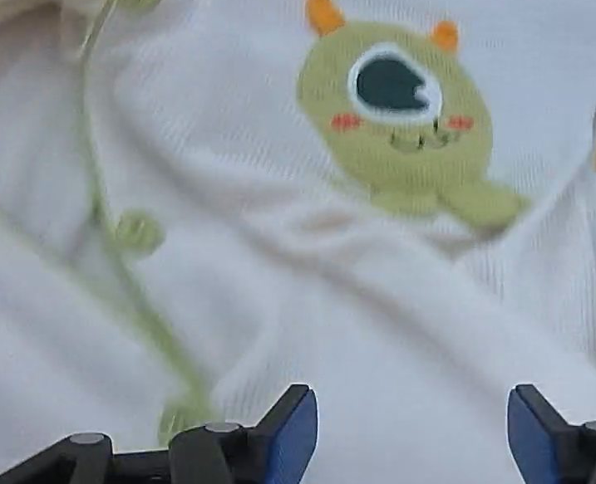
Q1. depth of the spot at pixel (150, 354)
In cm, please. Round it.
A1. I'd estimate 19 cm.

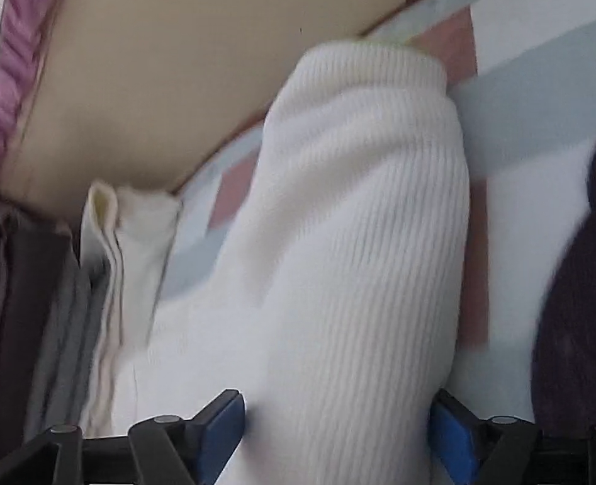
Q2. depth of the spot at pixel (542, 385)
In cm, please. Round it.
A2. I'd estimate 12 cm.

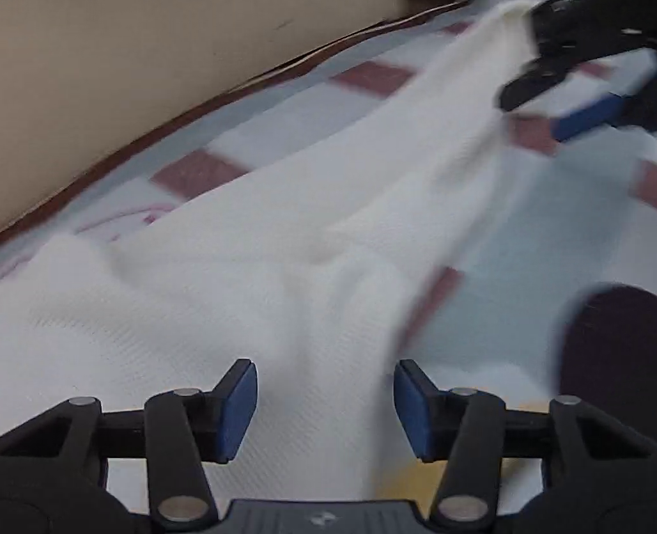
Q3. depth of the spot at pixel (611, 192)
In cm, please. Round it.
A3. I'd estimate 27 cm.

